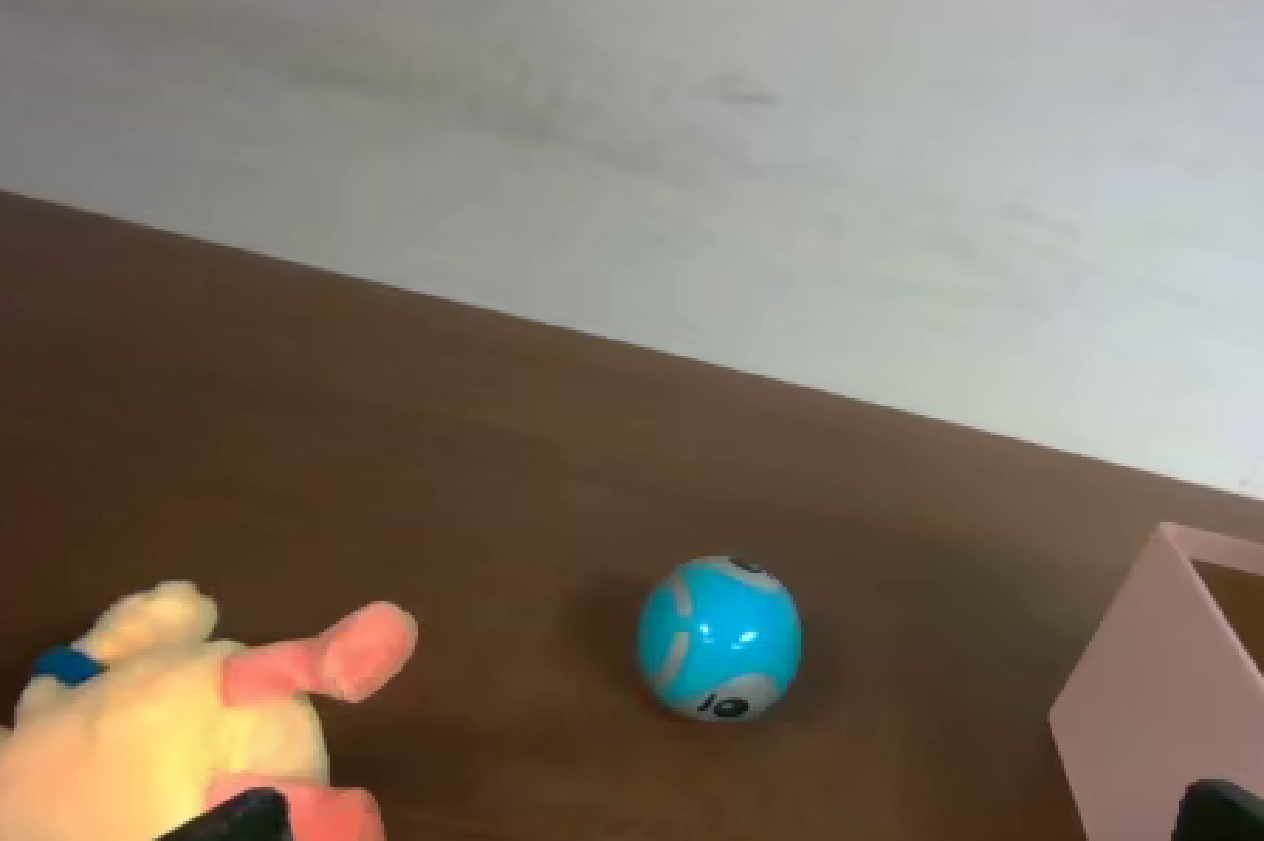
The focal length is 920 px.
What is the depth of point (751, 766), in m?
0.329
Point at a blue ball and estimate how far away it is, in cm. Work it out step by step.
Position in the image: (720, 644)
Endpoints: (719, 557), (719, 721)
Apparent size = 721 − 557 = 164 px
Physical size ≈ 5.7 cm
Depth = focal length × physical size ÷ apparent size = 920 × 5.7 ÷ 164 = 32.0 cm
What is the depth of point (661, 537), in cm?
43.5
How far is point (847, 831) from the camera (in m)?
0.314
